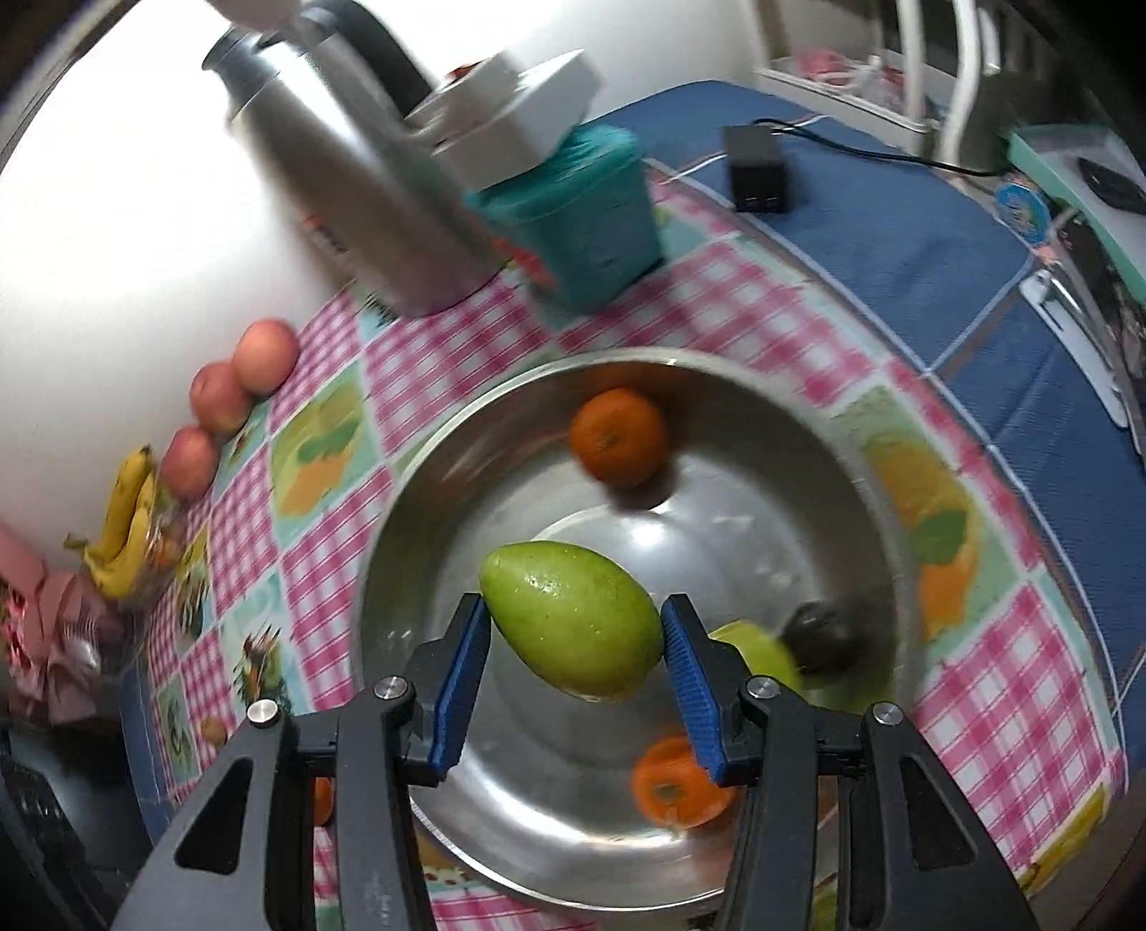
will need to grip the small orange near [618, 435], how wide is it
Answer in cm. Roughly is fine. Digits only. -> 4
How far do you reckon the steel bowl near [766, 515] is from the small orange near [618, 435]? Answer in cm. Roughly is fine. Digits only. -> 7
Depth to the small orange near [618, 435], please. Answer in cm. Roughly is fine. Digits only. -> 17
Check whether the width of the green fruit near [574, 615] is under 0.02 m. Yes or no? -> No
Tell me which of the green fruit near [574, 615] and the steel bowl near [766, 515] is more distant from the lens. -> steel bowl
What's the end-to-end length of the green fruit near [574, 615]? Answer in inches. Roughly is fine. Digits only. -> 2
